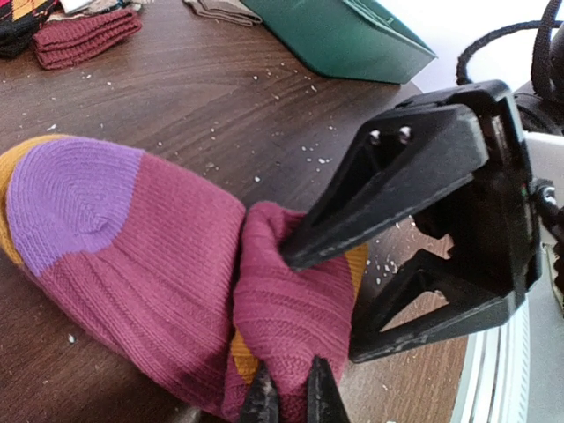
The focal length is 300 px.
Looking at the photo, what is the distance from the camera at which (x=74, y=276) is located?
79 mm

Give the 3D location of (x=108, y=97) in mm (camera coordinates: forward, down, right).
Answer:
(138, -70, -103)

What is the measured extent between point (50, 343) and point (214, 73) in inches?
7.77

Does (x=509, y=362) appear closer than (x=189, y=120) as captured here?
No

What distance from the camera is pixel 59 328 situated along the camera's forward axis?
79 mm

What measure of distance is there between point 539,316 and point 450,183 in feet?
1.37

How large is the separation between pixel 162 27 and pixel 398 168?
0.23m

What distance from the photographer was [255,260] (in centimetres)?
10.3

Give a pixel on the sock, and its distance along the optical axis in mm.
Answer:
[132, 238], 99 mm

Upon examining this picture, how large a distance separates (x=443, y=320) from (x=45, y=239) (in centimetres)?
15.5

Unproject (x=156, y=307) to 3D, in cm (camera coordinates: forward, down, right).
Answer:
(9.0, 3.0, -4.5)

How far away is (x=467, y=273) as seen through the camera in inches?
4.90

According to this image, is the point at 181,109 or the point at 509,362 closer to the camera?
the point at 181,109

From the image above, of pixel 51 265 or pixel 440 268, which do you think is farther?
pixel 440 268

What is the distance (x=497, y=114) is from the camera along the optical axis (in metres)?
0.09

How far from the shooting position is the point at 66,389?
0.07m

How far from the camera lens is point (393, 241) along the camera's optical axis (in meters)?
0.20

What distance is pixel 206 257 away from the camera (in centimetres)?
10.2
